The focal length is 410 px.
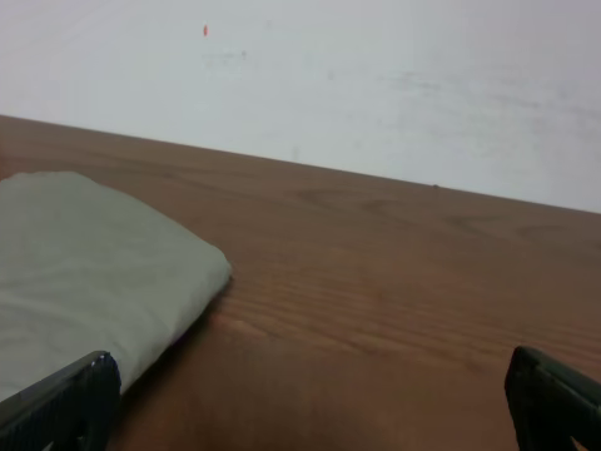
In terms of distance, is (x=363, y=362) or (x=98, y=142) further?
(x=98, y=142)

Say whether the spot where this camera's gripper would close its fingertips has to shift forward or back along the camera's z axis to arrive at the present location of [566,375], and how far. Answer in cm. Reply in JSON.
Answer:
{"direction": "back", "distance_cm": 1.8}

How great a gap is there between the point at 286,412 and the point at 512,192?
0.50 metres

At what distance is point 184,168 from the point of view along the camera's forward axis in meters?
0.56

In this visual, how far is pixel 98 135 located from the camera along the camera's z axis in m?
0.61

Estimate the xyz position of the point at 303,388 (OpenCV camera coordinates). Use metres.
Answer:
(0.002, 0.115, 0.286)

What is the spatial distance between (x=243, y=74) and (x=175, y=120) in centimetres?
12.8

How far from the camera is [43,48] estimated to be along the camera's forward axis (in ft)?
1.90

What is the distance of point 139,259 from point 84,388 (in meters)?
0.22

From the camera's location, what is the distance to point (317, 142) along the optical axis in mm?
602

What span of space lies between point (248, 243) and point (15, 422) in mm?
362

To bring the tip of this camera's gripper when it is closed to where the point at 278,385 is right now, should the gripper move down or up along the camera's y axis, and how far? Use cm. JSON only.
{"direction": "down", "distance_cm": 7.9}

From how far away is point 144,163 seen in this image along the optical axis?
1.825ft

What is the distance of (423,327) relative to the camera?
353 millimetres

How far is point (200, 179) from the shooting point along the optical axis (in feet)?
1.75

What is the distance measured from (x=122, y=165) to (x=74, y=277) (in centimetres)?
32.3

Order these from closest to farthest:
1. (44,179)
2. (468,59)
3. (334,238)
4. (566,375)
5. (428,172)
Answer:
1. (566,375)
2. (44,179)
3. (334,238)
4. (468,59)
5. (428,172)

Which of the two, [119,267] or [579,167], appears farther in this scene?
[579,167]

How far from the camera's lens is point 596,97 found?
528mm

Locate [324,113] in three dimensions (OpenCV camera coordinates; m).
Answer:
(0.035, -0.160, 0.580)

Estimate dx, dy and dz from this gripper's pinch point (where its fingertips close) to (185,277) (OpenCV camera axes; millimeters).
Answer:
(-82, 3, 196)

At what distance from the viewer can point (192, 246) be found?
1.060ft

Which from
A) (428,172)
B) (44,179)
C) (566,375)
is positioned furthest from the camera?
(428,172)

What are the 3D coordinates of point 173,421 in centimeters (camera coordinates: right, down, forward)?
(-8.0, 12.3, 25.4)

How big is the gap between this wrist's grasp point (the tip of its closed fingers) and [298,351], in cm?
22.8

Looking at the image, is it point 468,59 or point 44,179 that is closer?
point 44,179

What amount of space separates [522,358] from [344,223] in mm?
398
